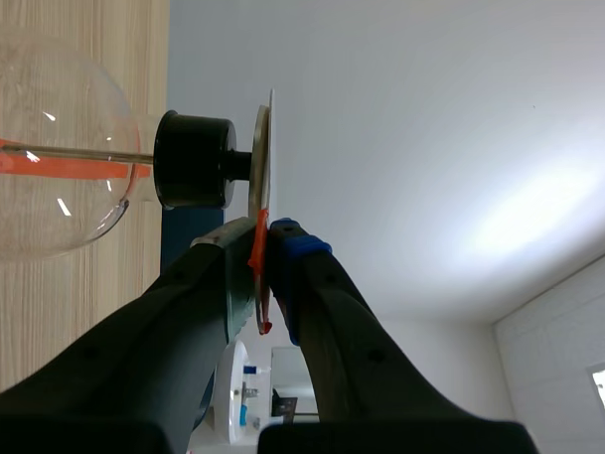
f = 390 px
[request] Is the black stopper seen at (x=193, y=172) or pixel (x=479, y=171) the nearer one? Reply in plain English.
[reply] Measured from the camera, the closer of the black stopper seen at (x=193, y=172) and pixel (x=479, y=171) is the black stopper seen at (x=193, y=172).
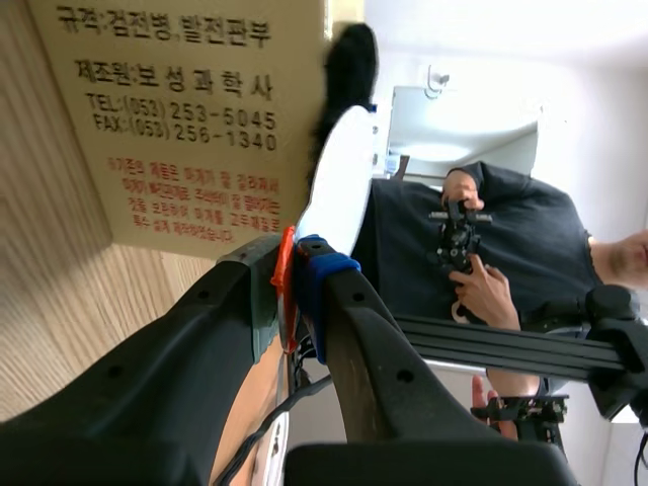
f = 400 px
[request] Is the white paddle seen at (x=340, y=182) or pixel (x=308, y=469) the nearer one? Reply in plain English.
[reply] Measured from the camera, the closer of the white paddle seen at (x=340, y=182) and pixel (x=308, y=469) is pixel (x=308, y=469).
